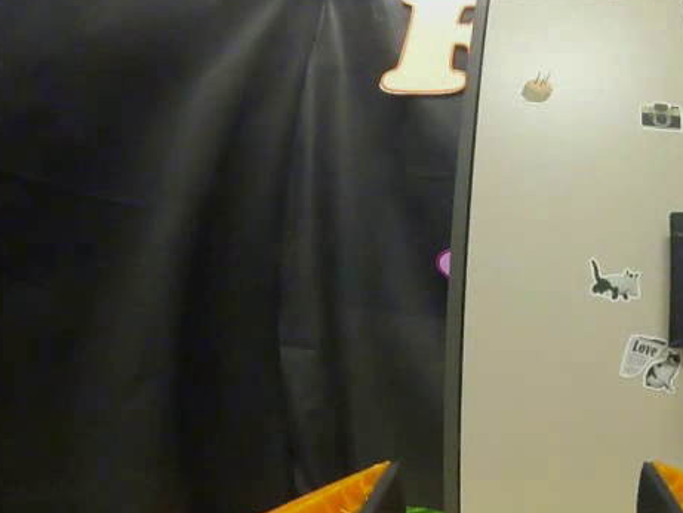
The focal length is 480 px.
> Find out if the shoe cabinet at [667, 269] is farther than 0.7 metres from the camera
no
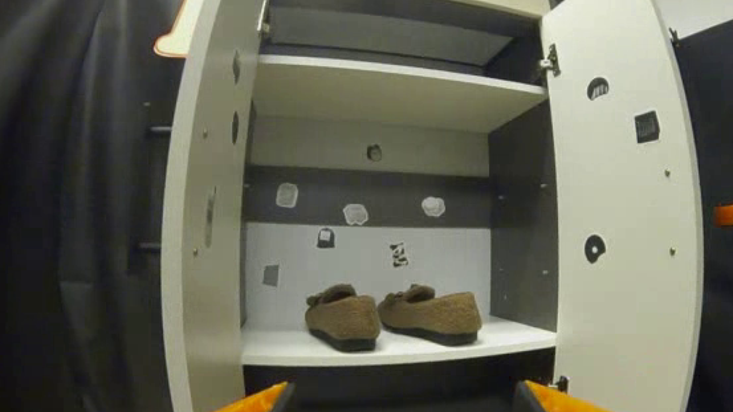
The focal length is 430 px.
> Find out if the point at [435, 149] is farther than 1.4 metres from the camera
no
